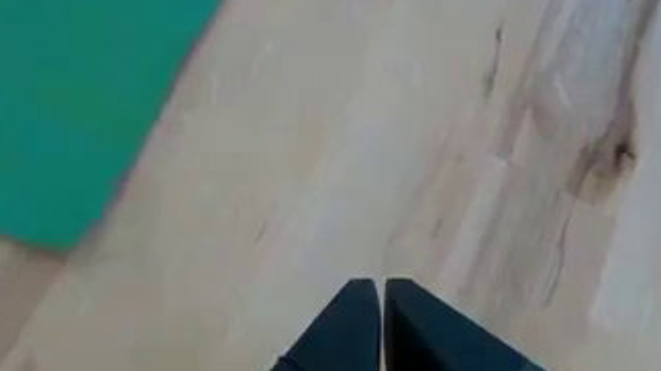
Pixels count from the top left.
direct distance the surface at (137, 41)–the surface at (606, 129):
142 millimetres
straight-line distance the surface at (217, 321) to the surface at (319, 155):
52 millimetres
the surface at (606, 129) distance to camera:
206 millimetres
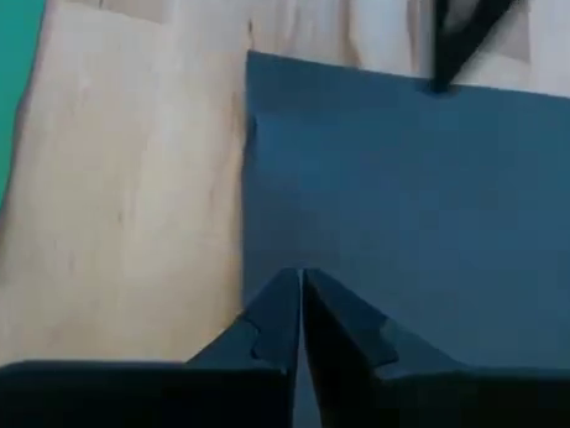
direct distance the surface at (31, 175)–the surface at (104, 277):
45 millimetres
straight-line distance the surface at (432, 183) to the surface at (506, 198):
37 millimetres
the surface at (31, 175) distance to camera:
138 millimetres
